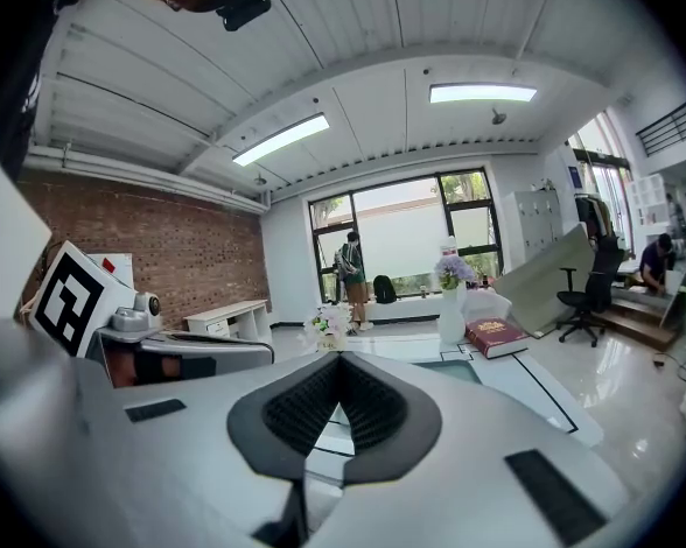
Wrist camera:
Measured in 3D, the distance from point 208,182 to point 408,216 is 3.7 m.
Along the camera's viewing axis, point 455,126 is 1.8 m out.
The estimated depth of point 408,216 from the camera is 3.1 m.
A string stretched from point 466,308 to point 459,345 would measure 0.6 m.
Comparing point 459,345 and point 466,308, the smaller distance from the camera belongs to point 459,345.
The distance between the lens and point 208,182 is 2.5 m.
The vector from point 252,116 to point 455,126 has a length of 2.7 m.
